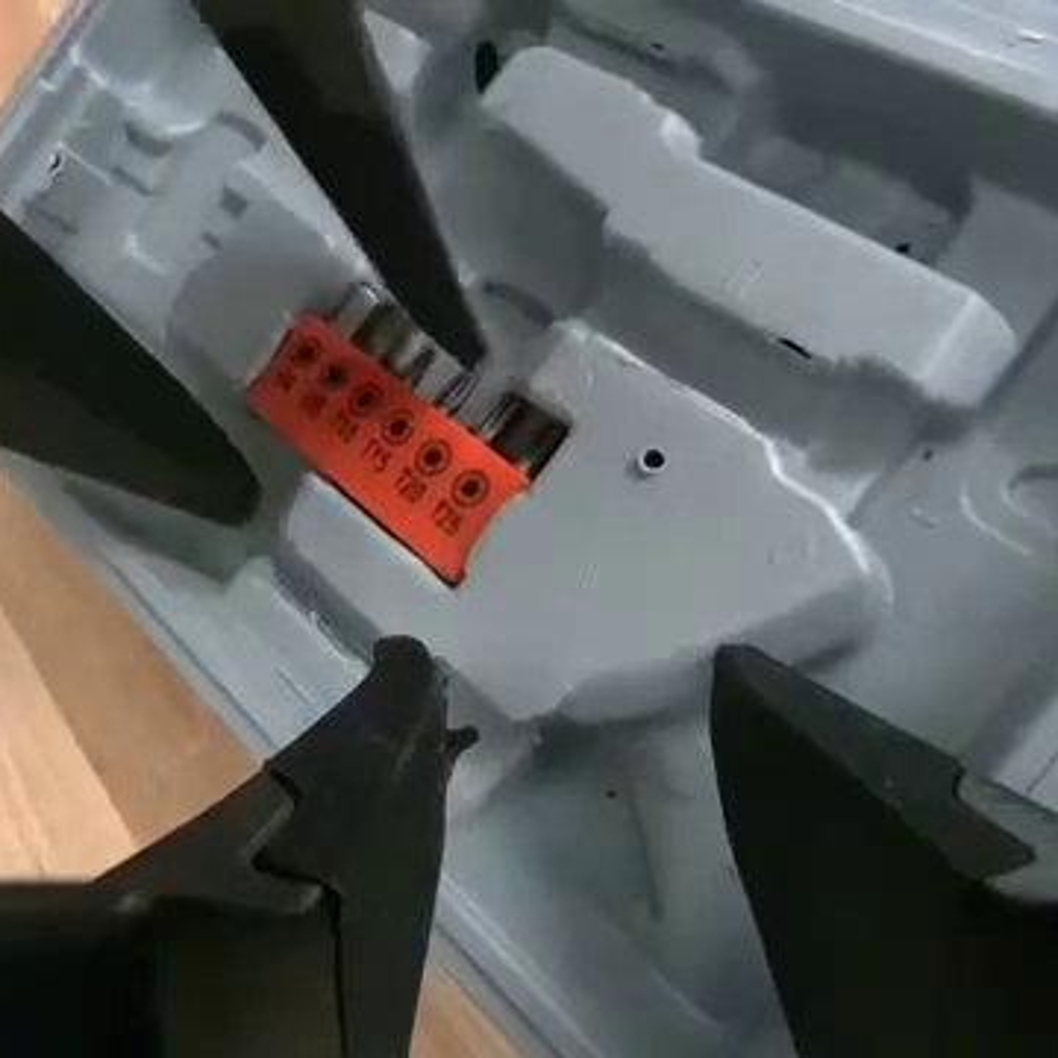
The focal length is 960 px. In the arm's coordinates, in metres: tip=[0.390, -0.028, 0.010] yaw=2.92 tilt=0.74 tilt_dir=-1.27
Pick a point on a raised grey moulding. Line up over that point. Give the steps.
Raised grey moulding: at (683, 545)
Where the gripper would land: (616, 701)
Gap right in the image ~ 0.009 m
Gap up in the image ~ 0.018 m
Image right, in the arm's axes = (cos(yaw), sin(yaw)) = (cos(2.92), sin(2.92)) = (-0.976, 0.220)
Image up, in the arm's axes = (-sin(yaw), cos(yaw)) = (-0.220, -0.976)
Move = gap right * image right + gap up * image up = 0.009 * (-0.976, 0.220) + 0.018 * (-0.220, -0.976) = (-0.013, -0.016) m
New position = tip + move = (0.390, -0.028) + (-0.013, -0.016) = (0.377, -0.044) m
Distance to move = sqrt((-0.013)**2 + (-0.016)**2) = 0.021 m
Lined up before moving (within 0.02 m)? 0.021 >= 0.02, so no
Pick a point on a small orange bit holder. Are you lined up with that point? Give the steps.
Small orange bit holder: at (404, 436)
Where the gripper would land: (616, 701)
Gap right in the image ~ -0.030 m
Gap up in the image ~ 0.038 m
Image right, in the arm's axes = (cos(yaw), sin(yaw)) = (cos(2.92), sin(2.92)) = (-0.976, 0.220)
Image up, in the arm's axes = (-sin(yaw), cos(yaw)) = (-0.220, -0.976)
Move = gap right * image right + gap up * image up = -0.030 * (-0.976, 0.220) + 0.038 * (-0.220, -0.976) = (0.021, -0.044) m
New position = tip + move = (0.390, -0.028) + (0.021, -0.044) = (0.411, -0.072) m
Distance to move = sqrt(0.021**2 + (-0.044)**2) = 0.049 m
Lined up (within 0.02 m)? 0.049 >= 0.02, so no
